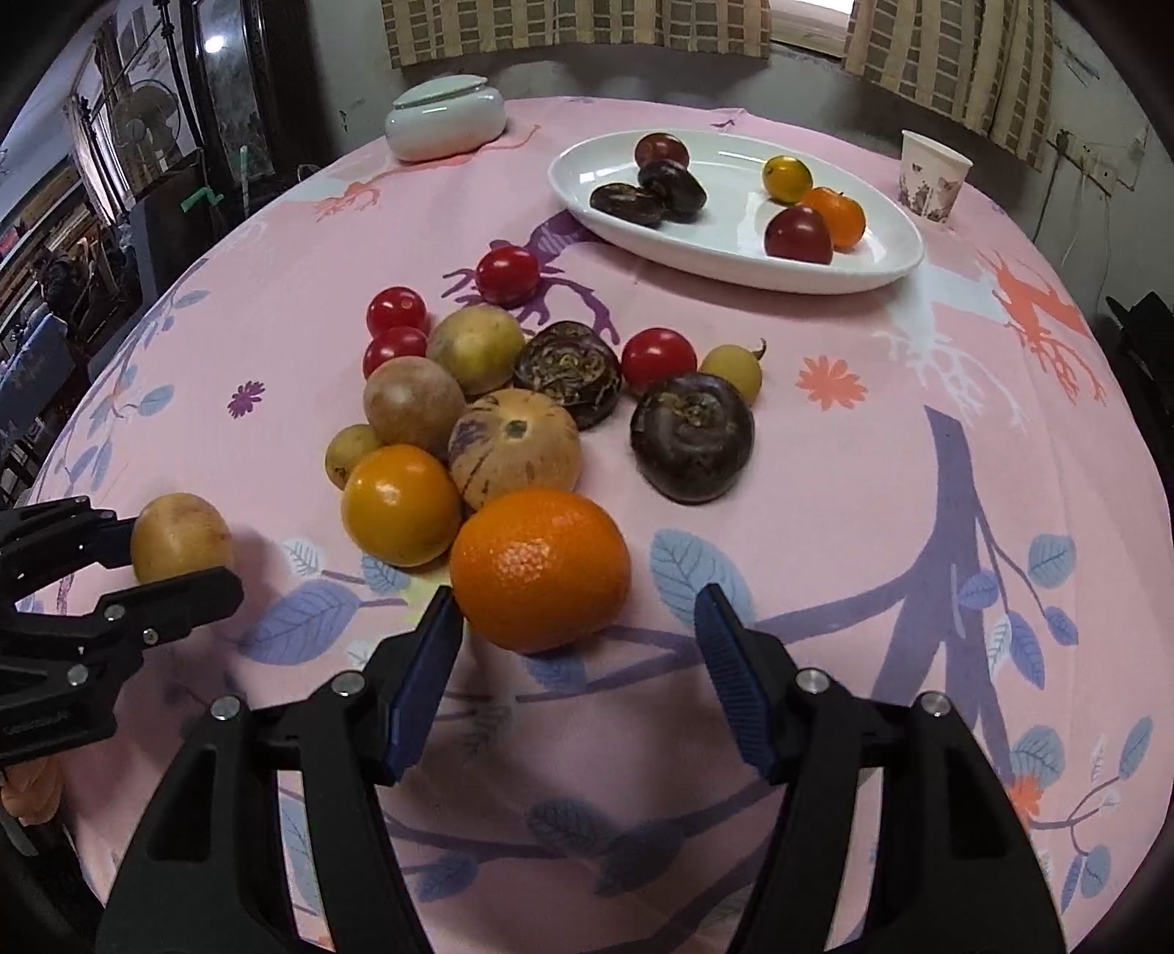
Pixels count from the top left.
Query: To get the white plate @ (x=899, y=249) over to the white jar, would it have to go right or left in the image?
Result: Left.
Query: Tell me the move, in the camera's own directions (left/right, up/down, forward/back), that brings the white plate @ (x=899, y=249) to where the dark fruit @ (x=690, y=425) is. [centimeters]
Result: 17.1 cm to the left / 13.2 cm down / 7.0 cm back.
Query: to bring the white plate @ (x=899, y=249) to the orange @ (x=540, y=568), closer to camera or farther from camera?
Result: Closer.
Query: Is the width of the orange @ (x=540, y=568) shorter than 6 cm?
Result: Yep.
